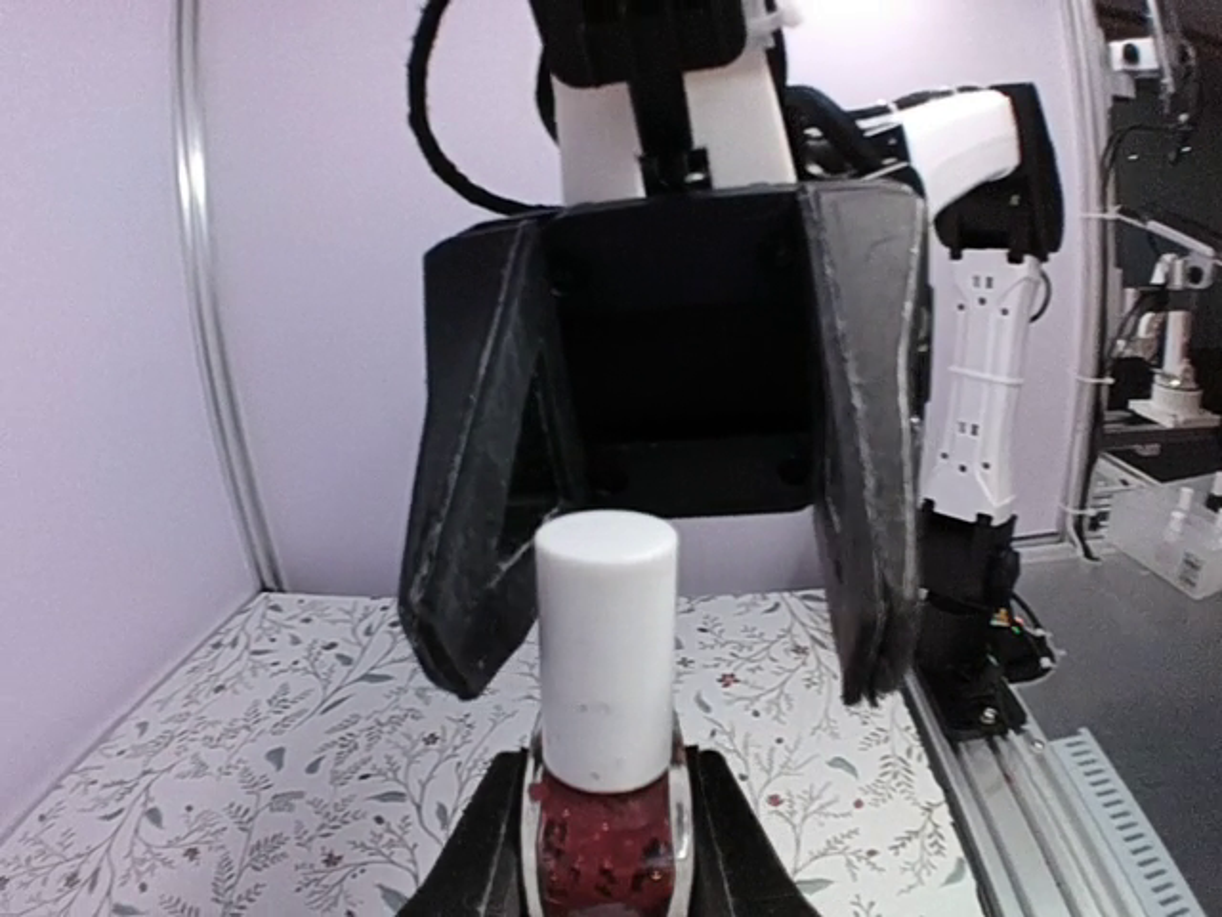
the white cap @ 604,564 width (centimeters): 1.4
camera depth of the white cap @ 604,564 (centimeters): 6.2
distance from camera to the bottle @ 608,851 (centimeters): 6.5
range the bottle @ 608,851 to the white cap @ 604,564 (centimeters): 3.5
